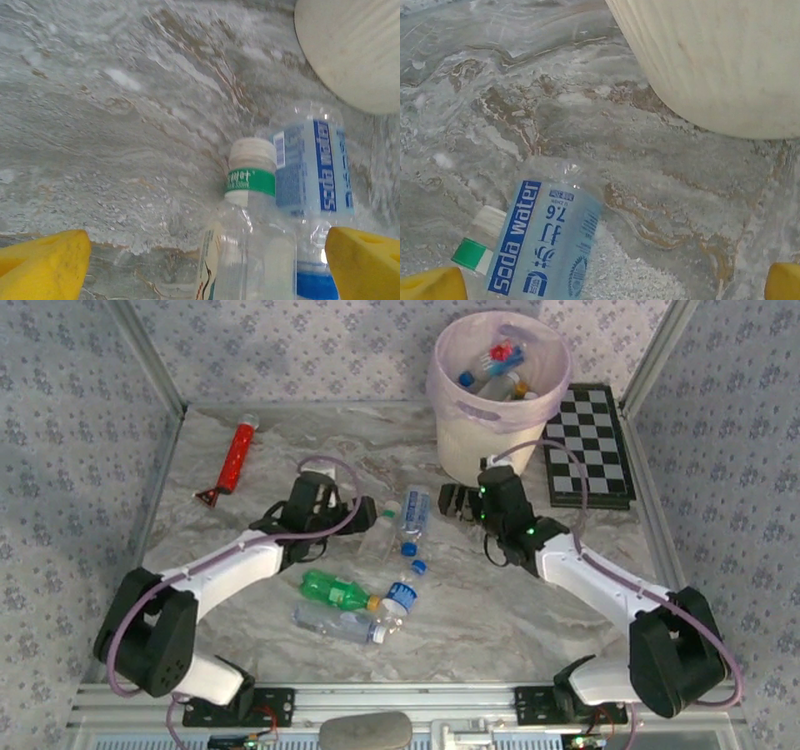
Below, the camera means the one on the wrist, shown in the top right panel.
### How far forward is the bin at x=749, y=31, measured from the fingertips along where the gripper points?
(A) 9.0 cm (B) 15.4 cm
A

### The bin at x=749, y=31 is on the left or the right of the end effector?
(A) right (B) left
A

